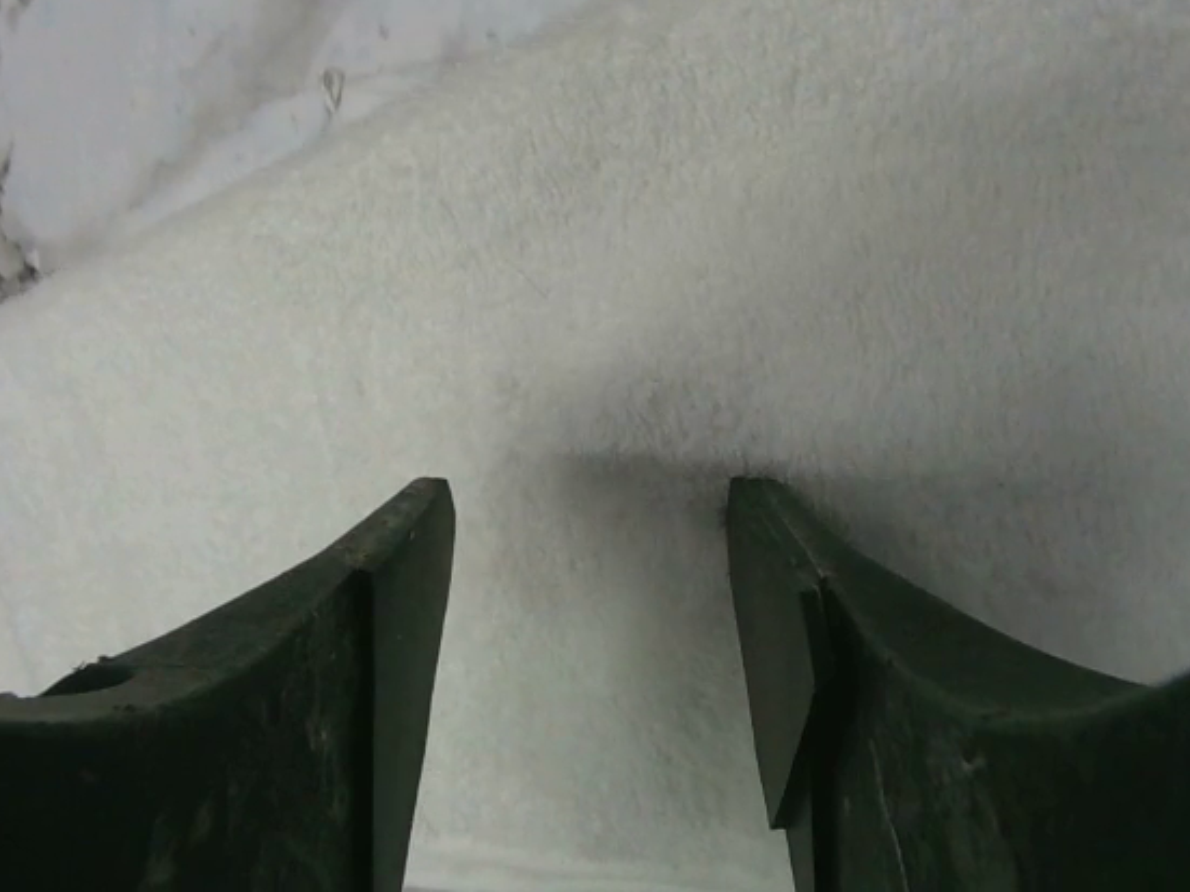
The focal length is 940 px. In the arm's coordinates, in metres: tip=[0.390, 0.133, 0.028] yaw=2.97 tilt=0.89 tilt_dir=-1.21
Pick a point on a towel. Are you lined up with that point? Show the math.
Towel: at (996, 217)
Spot straight below the gripper: (657, 469)
Gap right in the picture ≈ 0.056 m
Gap up in the picture ≈ 0.043 m
Picture right, in the arm's axes = (cos(yaw), sin(yaw)) = (cos(2.97), sin(2.97)) = (-0.985, 0.171)
Picture up, in the arm's axes = (-sin(yaw), cos(yaw)) = (-0.171, -0.985)
Move = gap right * picture right + gap up * picture up = 0.056 * (-0.985, 0.171) + 0.043 * (-0.171, -0.985) = (-0.063, -0.033) m
Target = tip + move = (0.390, 0.133) + (-0.063, -0.033) = (0.327, 0.100) m
Length of the move = sqrt((-0.063)^2 + (-0.033)^2) = 0.071 m
Lined up (within 0.02 m)? 0.071 >= 0.02, so no
